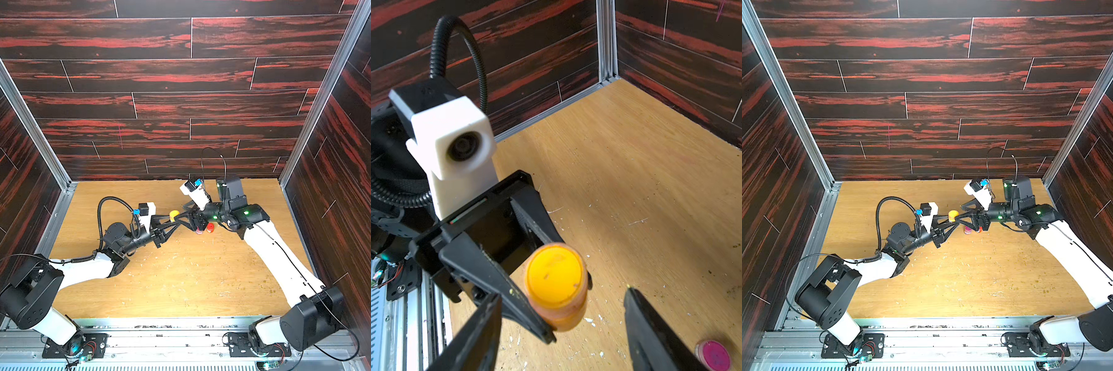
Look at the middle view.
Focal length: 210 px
If I'm the end effector, what's the offset to the magenta jar seen at (714, 354) from my fingertips?
(a) right by 19.8 centimetres, then up by 21.4 centimetres, then forward by 8.5 centimetres
(b) left by 19.8 centimetres, then down by 21.4 centimetres, then forward by 8.5 centimetres
(c) right by 19.8 centimetres, then down by 21.4 centimetres, then forward by 8.5 centimetres
(d) left by 19.8 centimetres, then up by 21.4 centimetres, then forward by 8.5 centimetres
Answer: (c) right by 19.8 centimetres, then down by 21.4 centimetres, then forward by 8.5 centimetres
